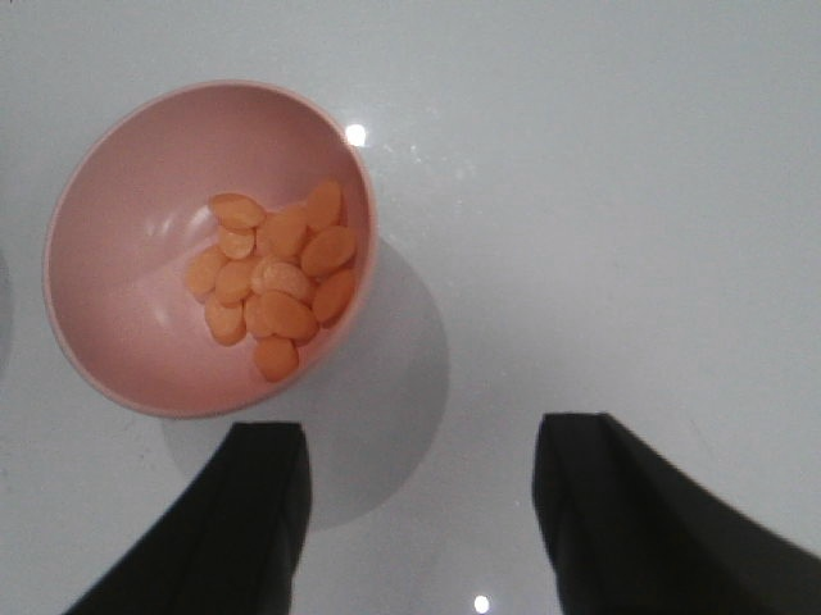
fingertip advance needed to reach the pink bowl at <132, 218>:
163 mm
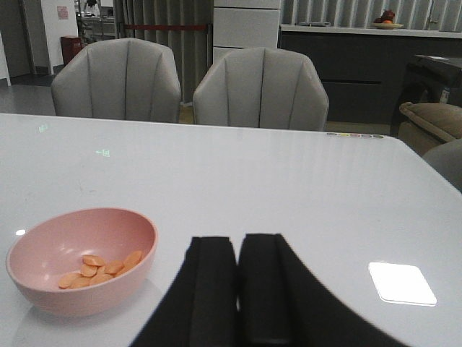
fingertip advance needed to reach the pink bowl at <50, 251>:
202 mm
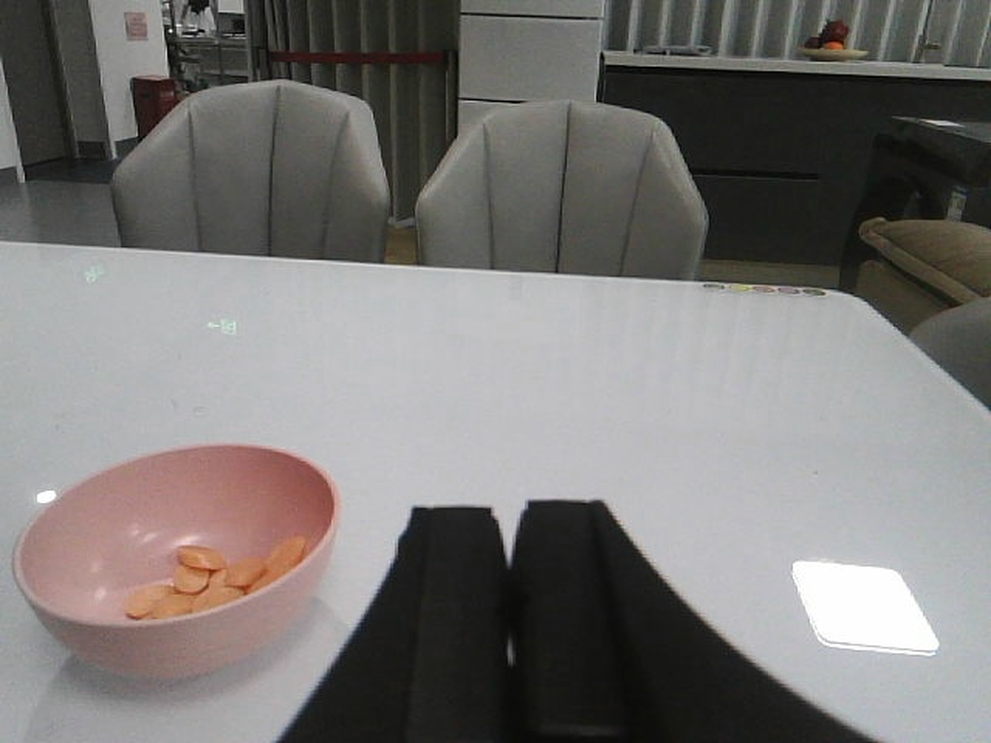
fingertip advance needed to reach the pink bowl at <112, 533>:
204 mm
